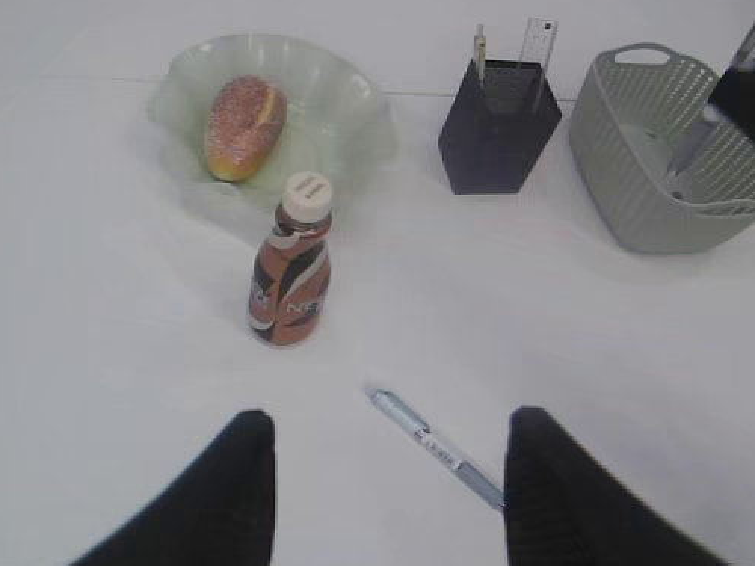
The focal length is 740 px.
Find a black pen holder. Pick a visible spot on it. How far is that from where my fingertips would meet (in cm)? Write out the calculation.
Where the fingertips would meet: at (392, 462), depth: about 12.0 cm
Black pen holder: at (503, 118), depth: about 64.4 cm
Forward = object depth - fingertip depth = 64.4 - 12.0 = 52.4 cm
Right of the fingertips: about 10.6 cm
Down from the fingertips: about -16.1 cm
Total distance = sqrt(forward^2 + right^2 + down^2) = sqrt(52.4^2 + 10.6^2 + (-16.1)^2) = 55.8 cm
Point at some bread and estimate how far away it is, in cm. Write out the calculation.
Pixel: (248, 116)
Edge pixels: (217, 177), (265, 82)
Span in pixels = sqrt((265 - 217)^2 + (177 - 82)^2) = 106 px
Actual span: about 9.6 cm
Distance = focal length * actual span / span in pixels = 740 * 9.6 / 106 = 67.0 cm
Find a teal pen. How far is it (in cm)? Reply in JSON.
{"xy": [385, 400], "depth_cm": 57.7}
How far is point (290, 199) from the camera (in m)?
0.47
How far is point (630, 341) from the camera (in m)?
0.67
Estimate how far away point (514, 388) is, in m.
0.61
